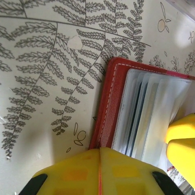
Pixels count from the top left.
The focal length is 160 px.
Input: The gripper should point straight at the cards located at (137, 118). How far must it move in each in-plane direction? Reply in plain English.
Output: The lateral and vertical move bringing the gripper in line with the cards located at (137, 118) is 0.025 m right and 0.015 m up.
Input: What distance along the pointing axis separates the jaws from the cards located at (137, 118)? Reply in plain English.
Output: The approach depth from the fingertips to the cards located at (137, 118) is about 0.018 m.
